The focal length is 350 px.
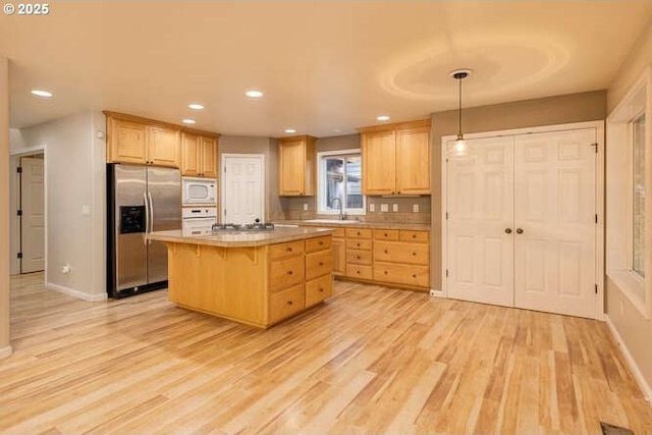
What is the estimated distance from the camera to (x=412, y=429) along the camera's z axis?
1938 mm

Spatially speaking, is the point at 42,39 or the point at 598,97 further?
the point at 598,97

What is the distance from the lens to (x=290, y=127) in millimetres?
5504

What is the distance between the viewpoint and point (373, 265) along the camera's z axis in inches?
204

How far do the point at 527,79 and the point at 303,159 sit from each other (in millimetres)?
3664

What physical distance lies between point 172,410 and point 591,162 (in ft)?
14.3

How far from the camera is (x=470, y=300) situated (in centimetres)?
439

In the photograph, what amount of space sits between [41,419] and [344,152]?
5077mm

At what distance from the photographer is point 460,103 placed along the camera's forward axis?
13.5 ft

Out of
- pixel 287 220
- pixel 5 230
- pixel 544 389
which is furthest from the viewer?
pixel 287 220

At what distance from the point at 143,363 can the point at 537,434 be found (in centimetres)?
267

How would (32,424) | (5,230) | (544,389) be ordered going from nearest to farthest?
1. (32,424)
2. (544,389)
3. (5,230)

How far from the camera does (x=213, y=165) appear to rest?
19.4 ft

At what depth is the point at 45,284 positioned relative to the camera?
5.25m

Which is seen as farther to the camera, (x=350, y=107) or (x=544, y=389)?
(x=350, y=107)

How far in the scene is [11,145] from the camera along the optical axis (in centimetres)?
569

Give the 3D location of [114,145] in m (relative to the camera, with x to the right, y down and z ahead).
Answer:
(-2.70, -0.92, 4.52)

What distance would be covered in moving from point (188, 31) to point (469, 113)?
10.8ft

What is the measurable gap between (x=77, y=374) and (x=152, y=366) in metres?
0.49

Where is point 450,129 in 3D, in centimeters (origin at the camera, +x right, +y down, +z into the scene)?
(157, -110, 446)

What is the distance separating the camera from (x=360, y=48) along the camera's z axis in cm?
268

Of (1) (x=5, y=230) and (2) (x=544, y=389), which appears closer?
(2) (x=544, y=389)

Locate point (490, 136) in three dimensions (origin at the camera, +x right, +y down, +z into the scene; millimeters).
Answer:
(1946, -964, 4195)
